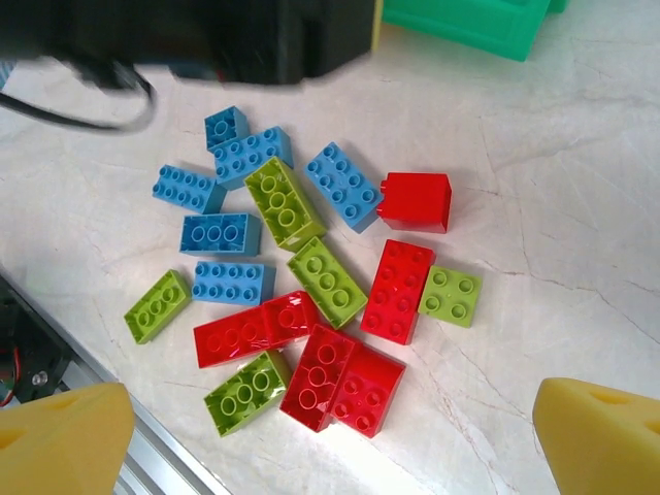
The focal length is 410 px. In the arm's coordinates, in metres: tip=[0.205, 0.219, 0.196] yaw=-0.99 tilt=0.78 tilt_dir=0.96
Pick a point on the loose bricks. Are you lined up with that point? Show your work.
Loose bricks: pixel (309, 268)
Where the gripper would land if lowered straight down: (432, 369)
Error right in the image ≈ -0.082 m
Error up in the image ≈ 0.073 m
Image right, in the arm's axes = (cos(yaw), sin(yaw)) = (cos(-0.99), sin(-0.99)) = (0.549, -0.836)
Image up, in the arm's axes = (-sin(yaw), cos(yaw)) = (0.836, 0.549)
Move = error right × image right + error up × image up = -0.082 × (0.549, -0.836) + 0.073 × (0.836, 0.549) = (0.016, 0.109) m
Goal = tip + move = (0.205, 0.219) + (0.016, 0.109) = (0.221, 0.328) m
Length of the move = √(0.016² + 0.109²) = 0.110 m
Lined up (within 0.02 m)? 0.110 ≥ 0.02, so no
